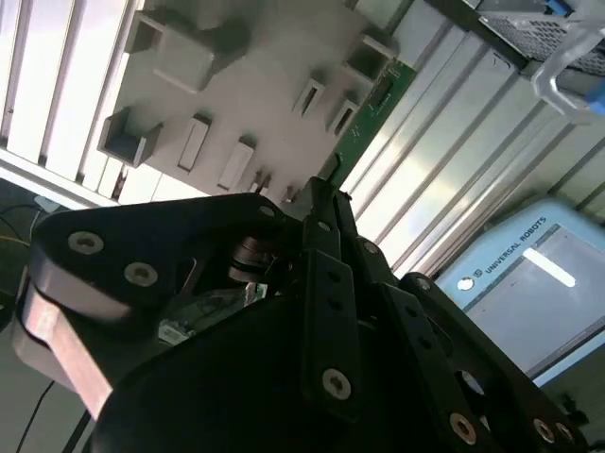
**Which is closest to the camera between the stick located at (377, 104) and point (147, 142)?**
The stick located at (377, 104)

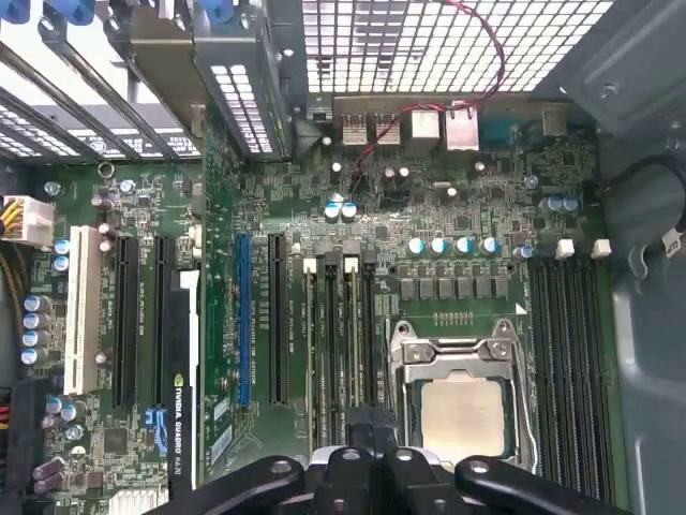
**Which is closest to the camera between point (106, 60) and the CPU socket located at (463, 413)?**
Point (106, 60)

